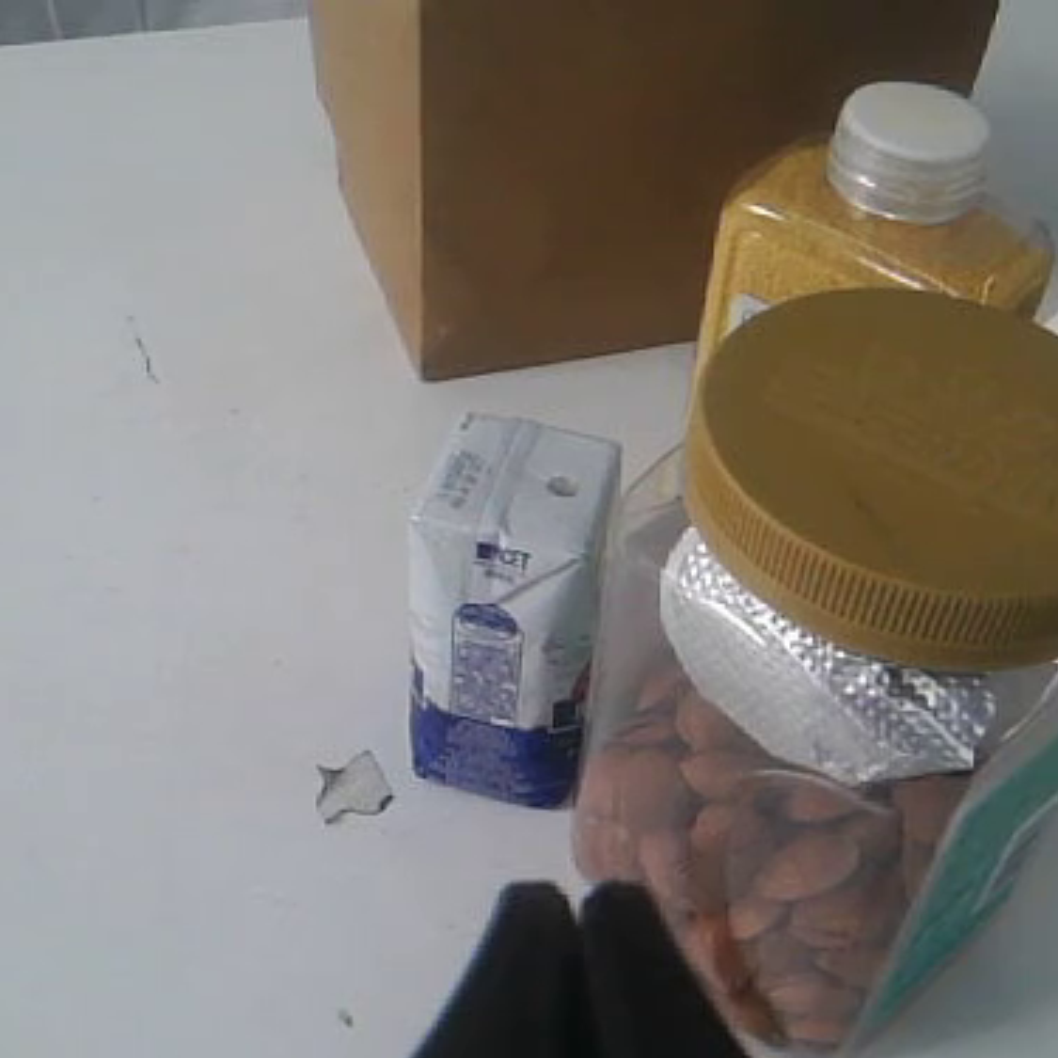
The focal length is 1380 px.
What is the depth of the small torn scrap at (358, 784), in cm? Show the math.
Physical size ≈ 2.0 cm
Endpoints: (316, 794), (387, 778)
Apparent size = √((387 − 316)² + (794 − 778)²) = 73 px
Depth = focal length × physical size ÷ apparent size = 1380 × 2.0 ÷ 73 = 37.8 cm
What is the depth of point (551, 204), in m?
0.479
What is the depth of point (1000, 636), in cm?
24.1
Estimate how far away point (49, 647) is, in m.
0.410
